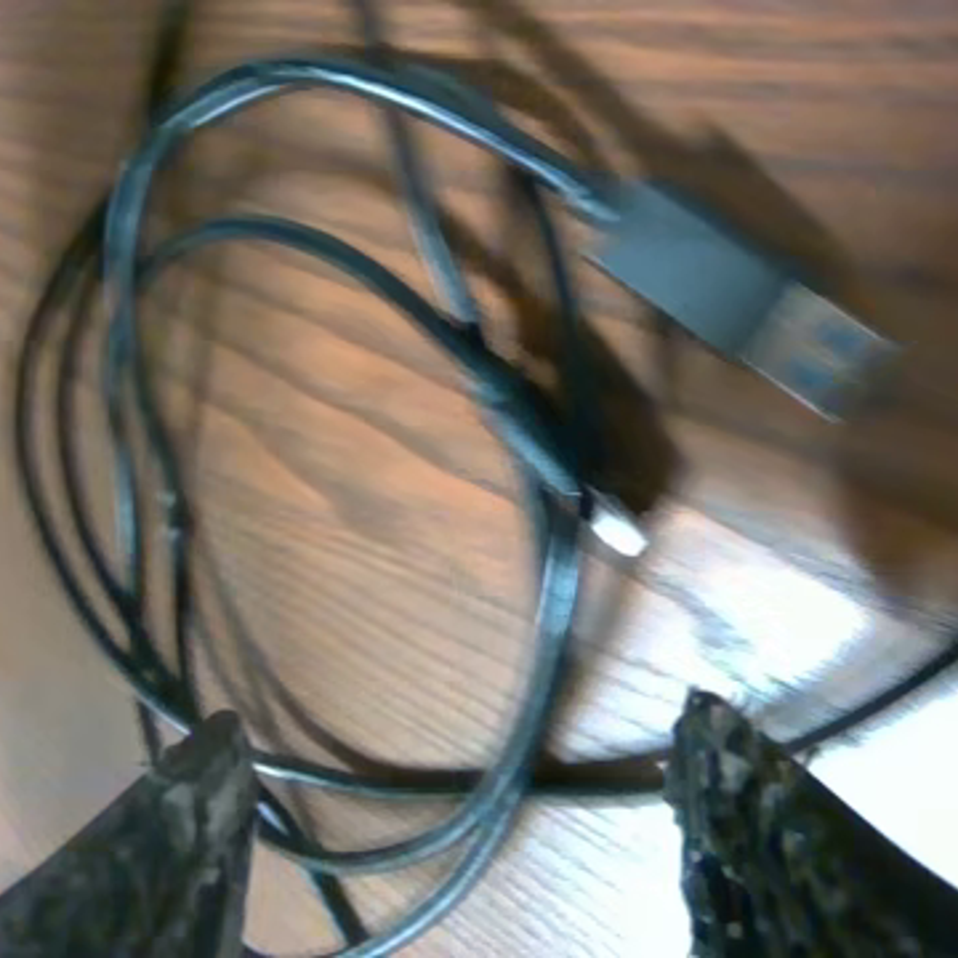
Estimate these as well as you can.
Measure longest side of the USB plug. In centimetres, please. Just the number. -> 4.0
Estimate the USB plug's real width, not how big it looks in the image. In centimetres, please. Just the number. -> 1.3
